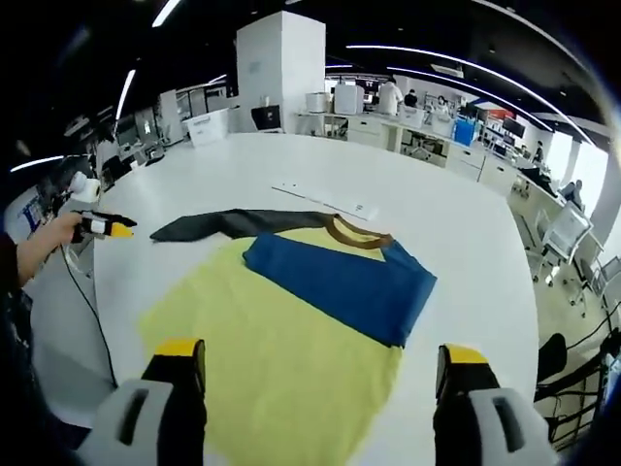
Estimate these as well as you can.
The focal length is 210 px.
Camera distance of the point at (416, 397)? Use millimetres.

Approximately 174 millimetres

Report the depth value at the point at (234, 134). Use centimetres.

Approximately 127.7 centimetres

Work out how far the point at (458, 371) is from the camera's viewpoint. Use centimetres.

Approximately 6.6 centimetres

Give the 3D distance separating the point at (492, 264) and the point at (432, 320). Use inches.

Approximately 9.4 inches

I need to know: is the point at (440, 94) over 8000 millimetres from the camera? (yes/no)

No

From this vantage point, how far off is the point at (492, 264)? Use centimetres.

Approximately 32.6 centimetres

